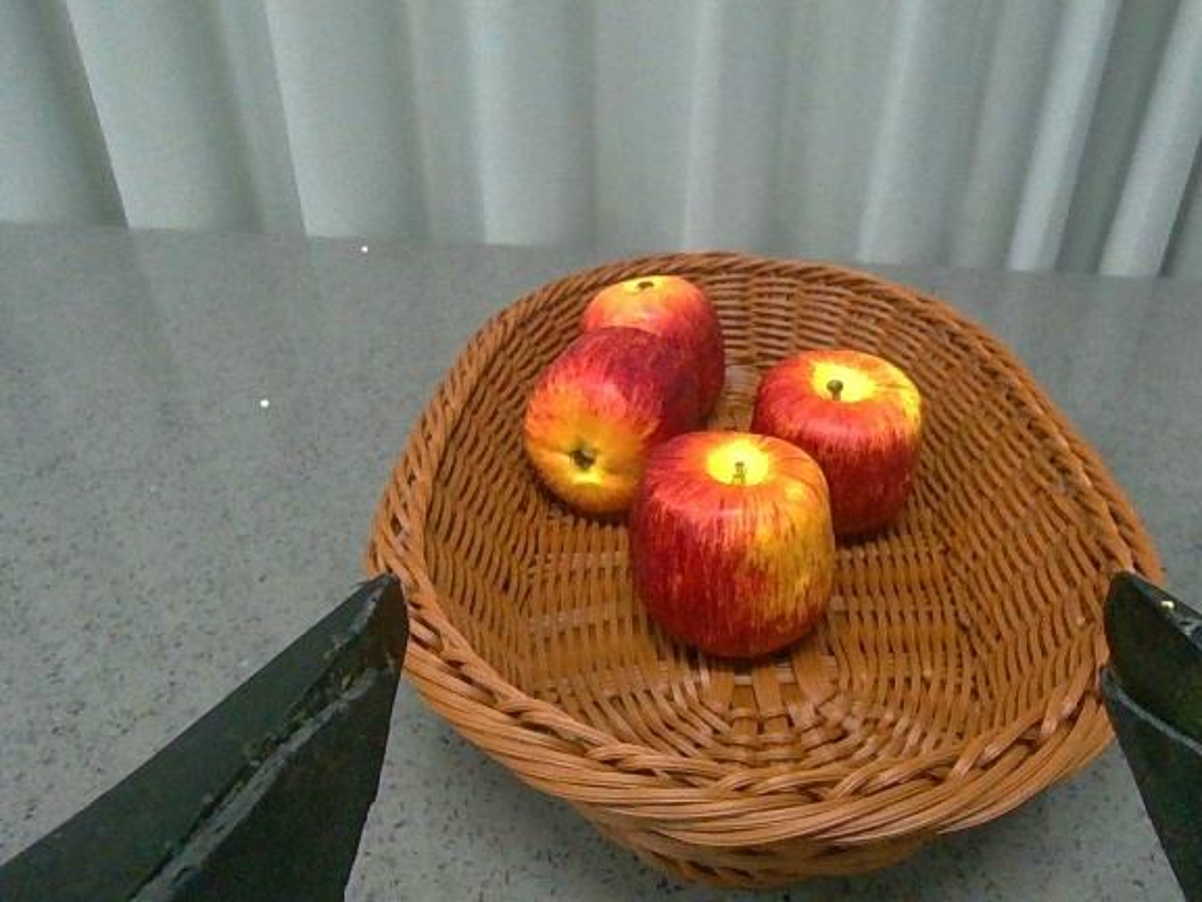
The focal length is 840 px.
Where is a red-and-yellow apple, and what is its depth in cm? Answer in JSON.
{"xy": [618, 391], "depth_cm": 30.9}
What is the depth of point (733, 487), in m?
0.250
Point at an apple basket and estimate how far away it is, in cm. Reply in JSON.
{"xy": [940, 698], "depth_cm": 26.1}
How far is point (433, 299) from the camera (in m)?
0.566
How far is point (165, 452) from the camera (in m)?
0.394
